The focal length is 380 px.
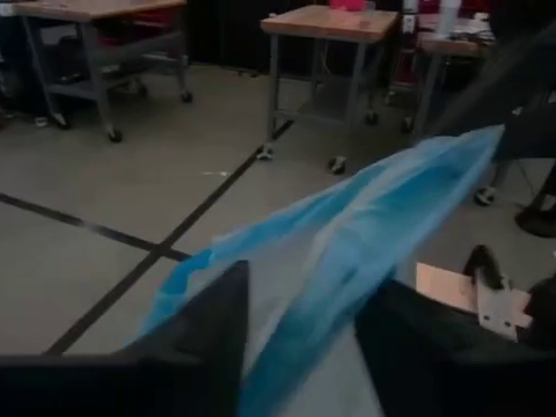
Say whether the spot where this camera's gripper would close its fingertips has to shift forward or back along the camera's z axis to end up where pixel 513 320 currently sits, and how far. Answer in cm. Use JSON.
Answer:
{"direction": "forward", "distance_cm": 46.1}

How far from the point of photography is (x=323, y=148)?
298.2cm

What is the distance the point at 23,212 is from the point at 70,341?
1.094 metres

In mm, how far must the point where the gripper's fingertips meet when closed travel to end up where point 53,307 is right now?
1857

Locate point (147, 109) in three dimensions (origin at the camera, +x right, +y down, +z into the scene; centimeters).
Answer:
(-124.2, -94.3, 353.3)

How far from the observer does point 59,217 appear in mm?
2152

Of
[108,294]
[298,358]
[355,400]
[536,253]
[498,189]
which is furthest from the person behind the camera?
[498,189]

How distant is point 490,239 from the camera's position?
6.969 ft

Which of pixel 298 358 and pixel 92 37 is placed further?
pixel 92 37

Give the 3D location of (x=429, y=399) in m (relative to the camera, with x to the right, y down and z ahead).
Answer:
(0.026, 0.033, 0.065)

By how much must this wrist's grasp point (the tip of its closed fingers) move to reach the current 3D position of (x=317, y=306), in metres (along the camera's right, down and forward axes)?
(0.002, 0.004, -0.020)

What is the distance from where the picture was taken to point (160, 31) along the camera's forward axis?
3422 millimetres

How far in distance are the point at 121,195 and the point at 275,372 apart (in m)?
2.502

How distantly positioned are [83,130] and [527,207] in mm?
3328

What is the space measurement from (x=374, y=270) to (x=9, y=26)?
11.529 feet

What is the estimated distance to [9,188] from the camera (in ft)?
7.779

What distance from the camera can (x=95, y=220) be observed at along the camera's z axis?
2.149 metres

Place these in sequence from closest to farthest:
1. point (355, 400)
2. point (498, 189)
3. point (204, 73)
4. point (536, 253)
point (355, 400) < point (536, 253) < point (498, 189) < point (204, 73)

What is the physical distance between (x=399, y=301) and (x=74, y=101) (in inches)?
152.37

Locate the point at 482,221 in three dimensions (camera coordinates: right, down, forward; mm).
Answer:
(1220, 79, 2256)

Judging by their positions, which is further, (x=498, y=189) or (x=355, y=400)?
(x=498, y=189)

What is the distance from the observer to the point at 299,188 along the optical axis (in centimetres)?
250.5

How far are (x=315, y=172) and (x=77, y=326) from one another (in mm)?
1765

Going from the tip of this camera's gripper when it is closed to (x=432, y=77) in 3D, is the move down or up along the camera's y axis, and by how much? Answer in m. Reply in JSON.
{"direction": "up", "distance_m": 0.775}

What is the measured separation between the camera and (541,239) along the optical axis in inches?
84.17

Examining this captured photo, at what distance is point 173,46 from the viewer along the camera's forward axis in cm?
352.4

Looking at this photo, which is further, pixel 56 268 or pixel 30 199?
pixel 30 199
